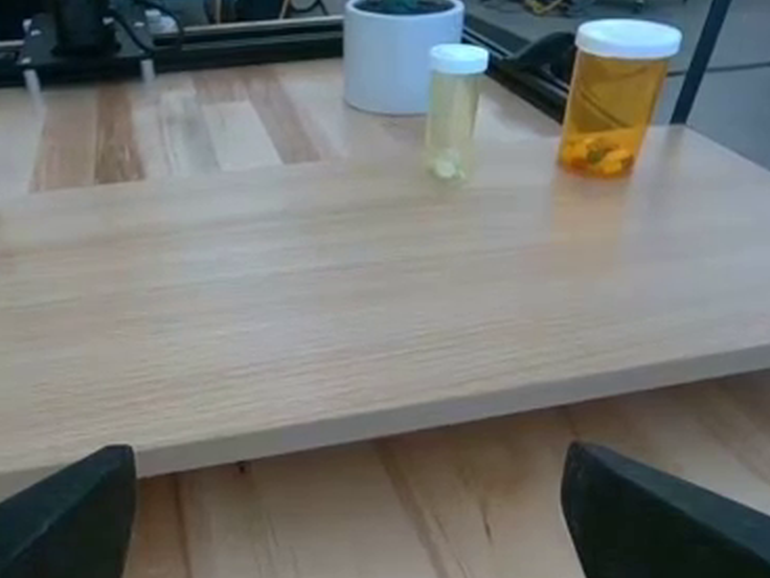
Can you estimate how wide the orange bottle at pixel 614,93 actually is?
Approximately 4.4 centimetres
Please, the length of the orange bottle at pixel 614,93?
Approximately 8.1 centimetres
Need depth of the yellowish bottle at pixel 455,105 from the camera.
Approximately 33.9 centimetres
